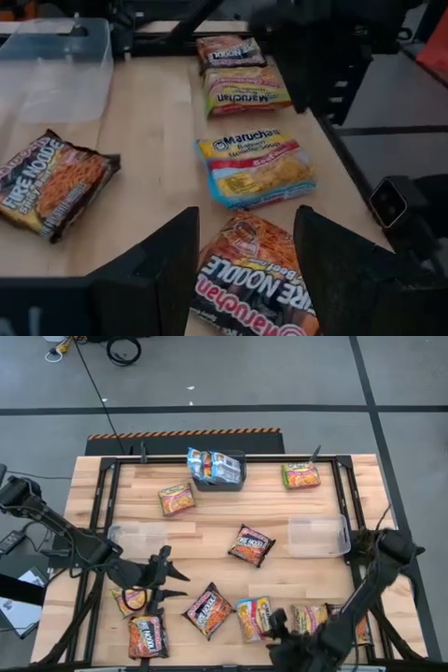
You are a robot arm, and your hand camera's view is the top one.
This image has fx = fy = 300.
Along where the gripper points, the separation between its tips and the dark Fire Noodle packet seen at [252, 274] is 12.1 centimetres.
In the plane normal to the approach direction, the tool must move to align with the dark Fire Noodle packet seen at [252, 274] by 1.4 centimetres to the right and 12.0 centimetres down.
